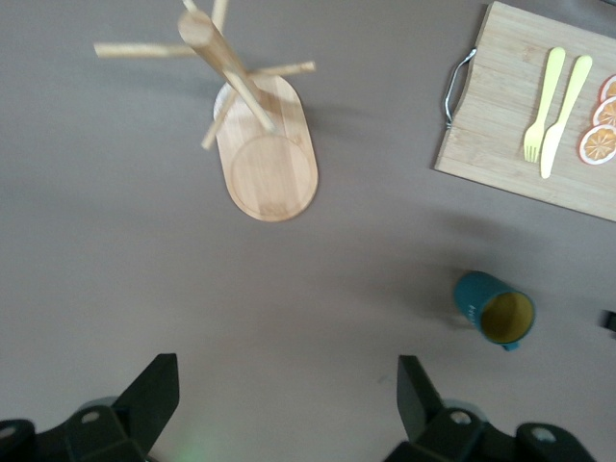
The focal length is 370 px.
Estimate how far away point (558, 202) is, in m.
0.568
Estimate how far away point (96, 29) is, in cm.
52.2
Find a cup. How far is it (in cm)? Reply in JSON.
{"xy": [507, 318], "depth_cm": 55.9}
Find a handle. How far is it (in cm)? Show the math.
Pixel: (556, 55)
Edge pixels: (541, 119), (559, 47)
Span in pixels = √((559 - 541)² + (119 - 47)²) = 74 px
Physical span ≈ 9.8 cm
Distance from the camera = focal length × physical span / span in pixels = 370 × 9.8 / 74 = 49.0 cm
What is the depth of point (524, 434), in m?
0.096
